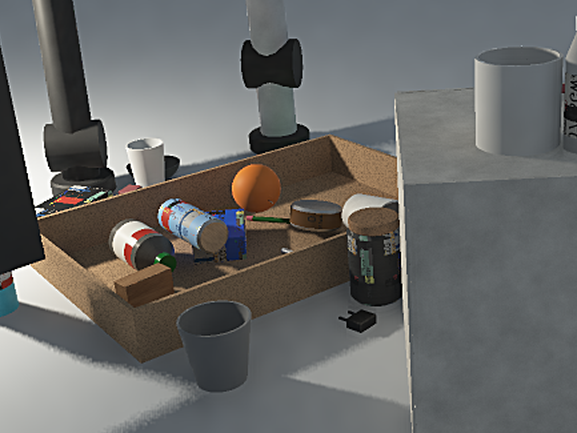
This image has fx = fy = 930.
Could you tell me how far apart the can at x=193, y=225 and the spot at pixel x=459, y=387 really are? [centimetres] Round it. Don't use digits.
Fifty-seven centimetres.

Could you estimate how far the spot at pixel x=25, y=127 is from the camera? [centimetres] Round it. Don't use digits.
Two hundred twenty-six centimetres.

Is the mug at x=519, y=100 further back in the scene than the spot at pixel x=449, y=79? True or false?
False.

Estimate depth: the can at x=193, y=225. [centimetres] Round it. Don't use digits.
One hundred thirty-seven centimetres.

Which of the spot at pixel x=393, y=259 and the spot at pixel x=459, y=387 is the camera farther from?
The spot at pixel x=393, y=259.

